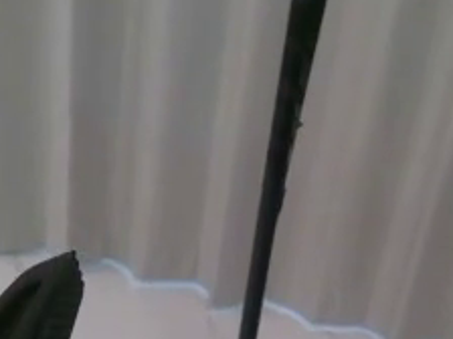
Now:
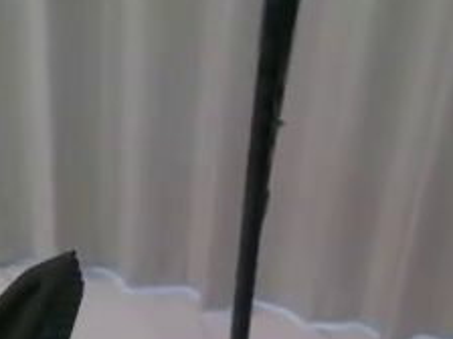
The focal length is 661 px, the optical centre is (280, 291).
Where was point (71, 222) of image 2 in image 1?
[85, 214]
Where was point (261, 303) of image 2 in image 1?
[269, 303]
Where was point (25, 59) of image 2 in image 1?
[49, 50]
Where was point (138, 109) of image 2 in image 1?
[158, 105]
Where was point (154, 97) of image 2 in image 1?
[174, 94]
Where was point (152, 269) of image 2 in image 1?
[163, 263]
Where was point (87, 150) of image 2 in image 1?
[106, 143]
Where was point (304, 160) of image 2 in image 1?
[318, 163]
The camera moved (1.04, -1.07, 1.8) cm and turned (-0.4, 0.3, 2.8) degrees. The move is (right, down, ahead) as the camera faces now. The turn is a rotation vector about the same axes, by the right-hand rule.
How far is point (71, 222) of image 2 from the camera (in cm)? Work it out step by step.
Same point in image 1: (85, 214)
Lens distortion: small
Corrected for the turn = (85, 214) rotated by (0.4, -0.3, -2.8) degrees = (77, 219)
Disparity in x = 77 - 71 = 6 px, too small to triangulate
Estimated depth ~ 148.7 cm
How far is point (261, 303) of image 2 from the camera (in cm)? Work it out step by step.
Same point in image 1: (269, 303)
Lens distortion: small
Corrected for the turn = (269, 303) rotated by (0.4, -0.3, -2.8) degrees = (266, 299)
Disparity in x = 266 - 261 = 5 px, too small to triangulate
Estimated depth ~ 154.7 cm
